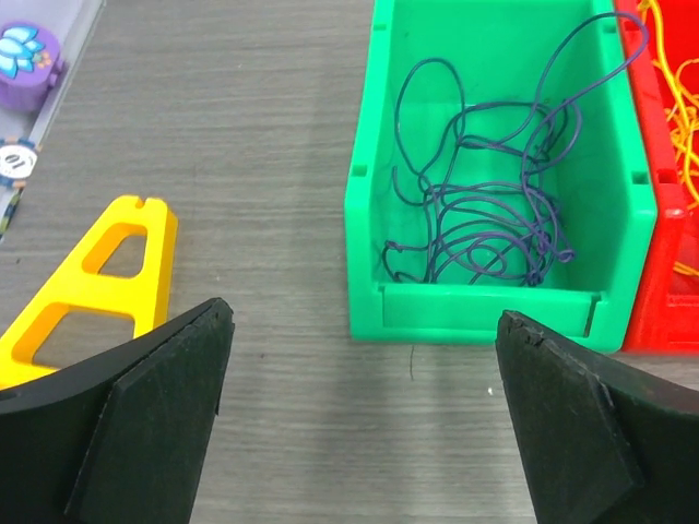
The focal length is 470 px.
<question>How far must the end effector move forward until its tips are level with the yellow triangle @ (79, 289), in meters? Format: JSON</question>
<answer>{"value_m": 0.069}</answer>
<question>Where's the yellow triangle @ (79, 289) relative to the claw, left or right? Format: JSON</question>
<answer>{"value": "left"}</answer>
